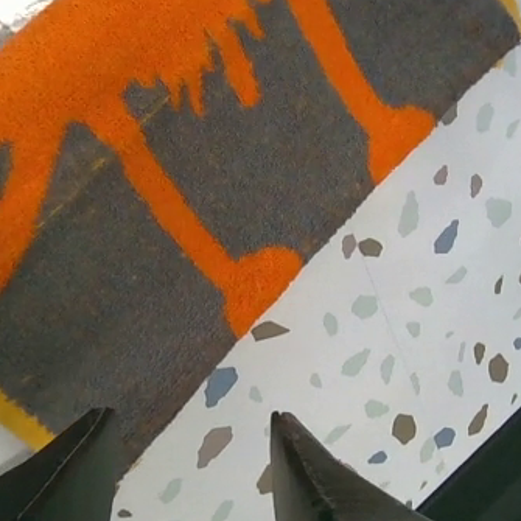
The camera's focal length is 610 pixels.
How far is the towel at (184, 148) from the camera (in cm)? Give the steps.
Actual size ≈ 12.4 cm
Opposite edges: (38, 14), (306, 260)
Size in the image = √((306 - 38)² + (260 - 14)²) = 364 px
Distance from the camera = focal length × actual size / size in the image = 610 × 12.4 / 364 = 20.8 cm
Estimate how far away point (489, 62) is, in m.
0.251
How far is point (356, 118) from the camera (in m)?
0.233
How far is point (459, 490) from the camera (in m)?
0.336
